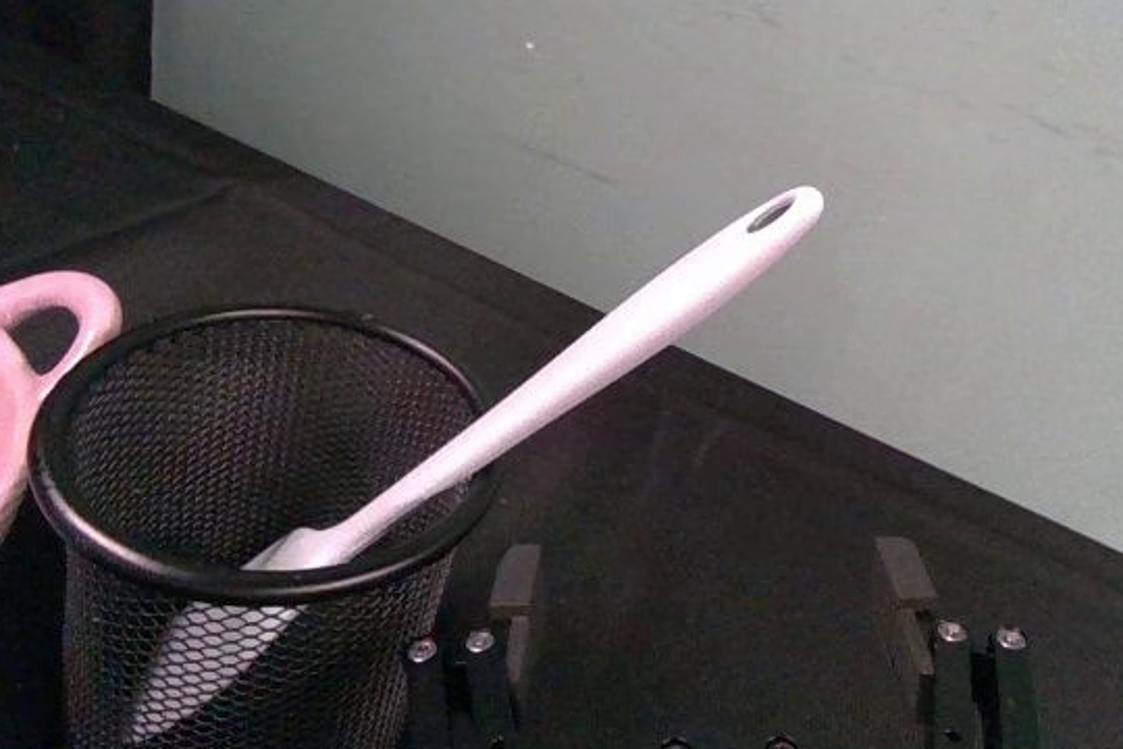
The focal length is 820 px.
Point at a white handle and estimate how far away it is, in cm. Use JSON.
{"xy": [697, 286], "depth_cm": 15.9}
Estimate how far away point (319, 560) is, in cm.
17.8
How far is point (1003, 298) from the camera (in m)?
0.701
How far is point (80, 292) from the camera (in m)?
0.230
